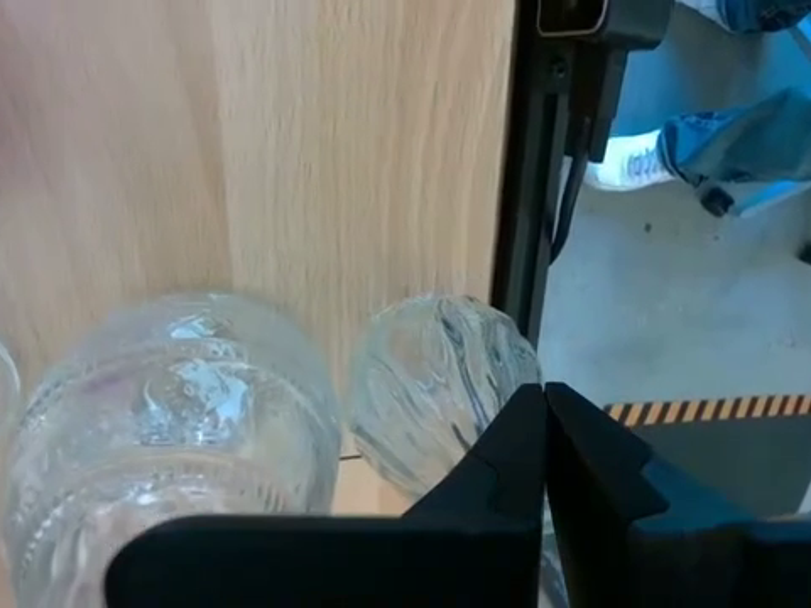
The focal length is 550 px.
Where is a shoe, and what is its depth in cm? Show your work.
Position in the image: (631, 169)
Endpoints: (622, 137), (630, 189)
Size in the image = √((630 - 622)² + (189 - 137)²) = 53 px
True size ≈ 10.4 cm
Depth = focal length · true size / size in the image = 550 · 10.4 / 53 = 107.9 cm
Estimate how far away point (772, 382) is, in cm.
158.1
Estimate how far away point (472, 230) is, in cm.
19.0
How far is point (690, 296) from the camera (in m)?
1.339
